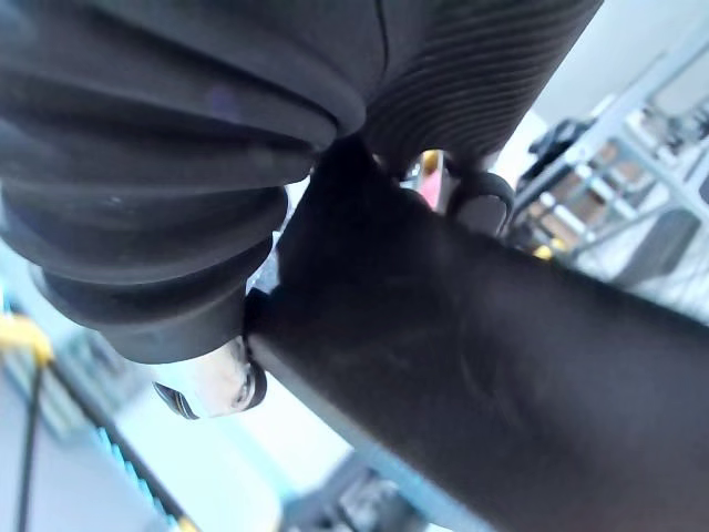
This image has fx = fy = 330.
Calculate the distance from the spot at pixel (599, 451) to the spot at pixel (629, 323).
Options: 13.3 centimeters | 8.0 centimeters | 4.8 centimeters | 2.9 centimeters
Answer: 2.9 centimeters
I want to know how far the spot at pixel (542, 344) is from the camera.
Options: 3.8 centimeters | 1.9 centimeters | 1.0 centimeters | 7.6 centimeters
Answer: 7.6 centimeters
What's the distance to the housing at (497, 376) from the camera position?
Options: 16.4 centimeters | 35.2 centimeters | 7.6 centimeters
Answer: 7.6 centimeters
what depth is the spot at pixel (132, 263) at
Options: 8.8 centimeters | 5.4 centimeters
Answer: 5.4 centimeters
How far away does the spot at pixel (413, 403) sit from the point where this was shot?
Options: 32.9 centimeters | 7.8 centimeters | 16.0 centimeters
Answer: 7.8 centimeters
Please estimate how far the housing at (497, 376) lies from the spot at pixel (542, 344).
Answer: 1.3 centimeters
what is distance of the spot at pixel (629, 323) to the camera
Options: 15.1 centimeters | 30.7 centimeters | 7.5 centimeters
Answer: 7.5 centimeters
The spot at pixel (229, 282) and the spot at pixel (413, 403): distance?
Options: 21.6 centimeters | 5.0 centimeters | 10.4 centimeters | 44.8 centimeters
Answer: 5.0 centimeters
